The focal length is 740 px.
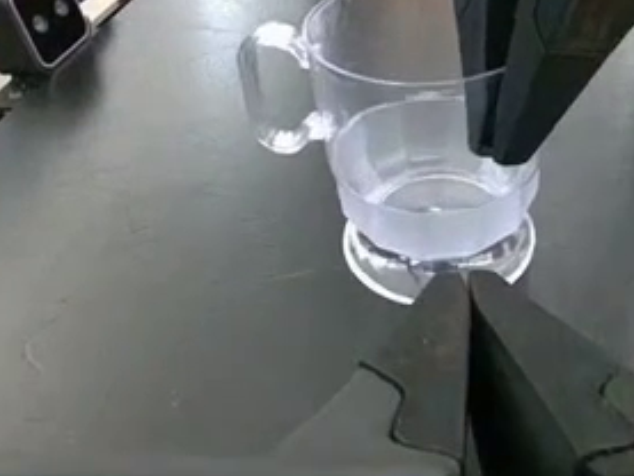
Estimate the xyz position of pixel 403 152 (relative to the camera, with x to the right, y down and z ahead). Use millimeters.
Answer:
(24, -24, 202)

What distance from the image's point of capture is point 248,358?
0.228m

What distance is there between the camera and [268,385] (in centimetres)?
22.0

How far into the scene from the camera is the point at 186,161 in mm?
308

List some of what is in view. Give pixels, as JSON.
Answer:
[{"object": "glass cup", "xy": [410, 161]}]

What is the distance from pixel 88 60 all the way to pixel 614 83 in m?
0.256

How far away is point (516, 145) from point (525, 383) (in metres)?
0.130

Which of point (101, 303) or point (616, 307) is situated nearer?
point (616, 307)

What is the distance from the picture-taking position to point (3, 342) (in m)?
0.247

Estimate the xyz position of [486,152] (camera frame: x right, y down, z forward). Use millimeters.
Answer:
(47, -24, 200)

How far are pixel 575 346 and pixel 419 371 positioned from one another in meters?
0.018

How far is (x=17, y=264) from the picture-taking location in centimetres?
27.3

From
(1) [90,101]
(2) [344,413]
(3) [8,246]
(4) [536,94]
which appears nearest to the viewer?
(2) [344,413]

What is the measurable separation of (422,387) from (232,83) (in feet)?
0.968

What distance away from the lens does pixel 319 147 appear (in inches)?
11.93

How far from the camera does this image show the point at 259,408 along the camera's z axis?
0.214 m

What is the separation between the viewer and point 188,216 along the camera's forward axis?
28.1 centimetres

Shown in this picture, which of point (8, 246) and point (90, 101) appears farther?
point (90, 101)
